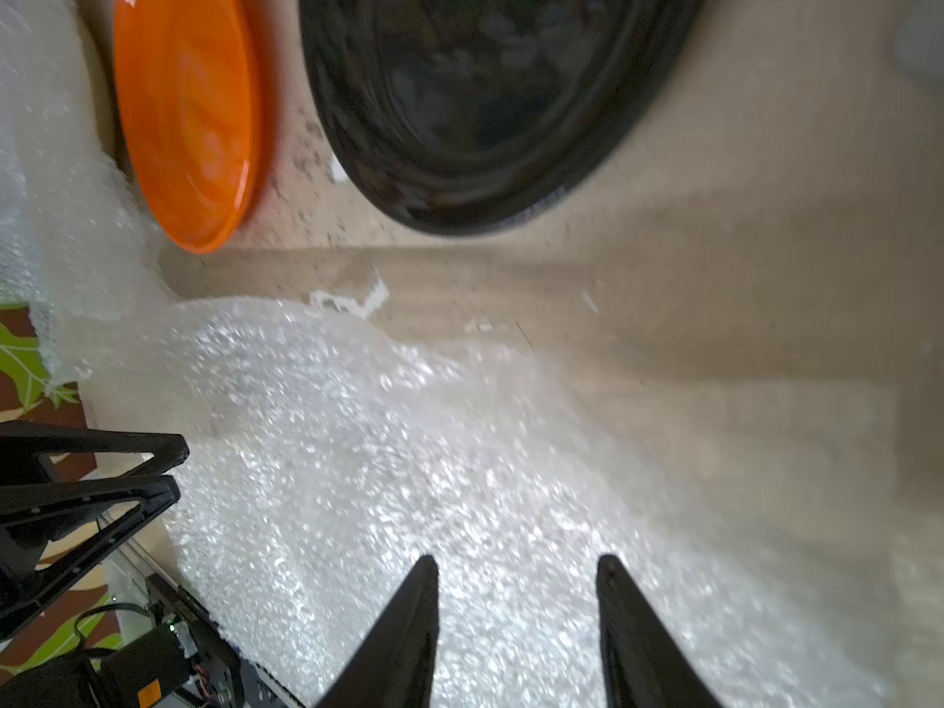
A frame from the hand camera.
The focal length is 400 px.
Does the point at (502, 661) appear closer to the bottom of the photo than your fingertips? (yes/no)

Yes.

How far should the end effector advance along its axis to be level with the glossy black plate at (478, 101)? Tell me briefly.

About 92mm.

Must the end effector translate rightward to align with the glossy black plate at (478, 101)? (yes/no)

No.

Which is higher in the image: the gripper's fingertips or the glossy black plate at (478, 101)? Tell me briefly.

In the image, the glossy black plate at (478, 101) appears higher than the gripper's fingertips.

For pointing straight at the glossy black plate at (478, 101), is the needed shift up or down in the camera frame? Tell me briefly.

Up in the wrist-cam view.

